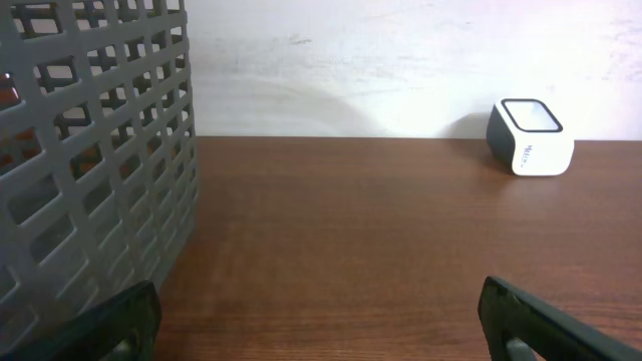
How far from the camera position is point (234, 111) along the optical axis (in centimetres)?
61.3

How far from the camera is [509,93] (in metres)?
0.59

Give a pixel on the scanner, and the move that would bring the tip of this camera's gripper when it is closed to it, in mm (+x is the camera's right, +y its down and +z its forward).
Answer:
(530, 137), offset (308, -97, 382)

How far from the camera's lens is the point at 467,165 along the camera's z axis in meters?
0.53

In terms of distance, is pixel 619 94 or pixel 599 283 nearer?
pixel 599 283

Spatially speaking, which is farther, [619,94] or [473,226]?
[619,94]

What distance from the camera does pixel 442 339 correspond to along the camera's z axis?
0.869 ft

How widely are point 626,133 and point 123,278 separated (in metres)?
0.84

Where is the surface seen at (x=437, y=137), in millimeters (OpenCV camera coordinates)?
(225, -84, 630)

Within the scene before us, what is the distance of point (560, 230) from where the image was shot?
388 millimetres

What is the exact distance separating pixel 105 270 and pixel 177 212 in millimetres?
117

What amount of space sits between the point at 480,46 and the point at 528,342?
58.7 cm

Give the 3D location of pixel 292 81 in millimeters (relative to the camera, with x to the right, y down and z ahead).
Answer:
(-53, -178, 584)

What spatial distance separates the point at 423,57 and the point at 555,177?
0.28 meters

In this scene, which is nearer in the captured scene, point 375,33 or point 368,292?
point 368,292

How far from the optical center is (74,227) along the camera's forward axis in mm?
166

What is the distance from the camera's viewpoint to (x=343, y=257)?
34.6cm

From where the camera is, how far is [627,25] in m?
0.53
